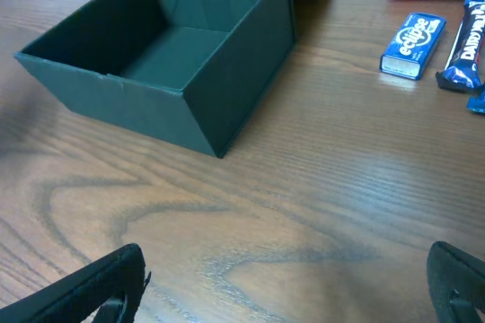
**Seen from my wrist camera, is the small blue packet at <404, 59> above or below my line, and how far?
A: down 1.8 inches
B: up 1.8 inches**
B

**Seen from my wrist camera, is the box at <161, 66> above or below my line, and how far?
A: up 1.1 inches
B: down 1.1 inches**
A

**Give the along-axis distance from the fingertip plane to the small blue packet at <404, 59>.
A: 17.3 inches
B: 4.0 inches
C: 8.3 inches
D: 1.9 inches**
C

**For the small blue packet at <404, 59>, what's the left/right correction for the gripper?
A: right 4.4 inches
B: left 4.4 inches**
A

**distance left right from fingers to the box at <161, 66>?
A: right 5.8 inches
B: left 5.8 inches**
B

**How far is the box at <161, 66> in front of your fingers, counting only the gripper's forward direction?
A: 11.5 inches
B: 25.0 inches**
A

